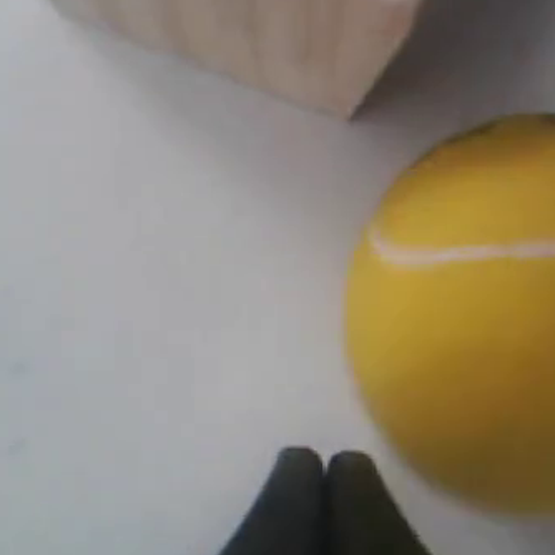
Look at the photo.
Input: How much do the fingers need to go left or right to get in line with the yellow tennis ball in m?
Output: right by 0.030 m
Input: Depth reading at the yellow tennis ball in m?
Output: ~0.112 m
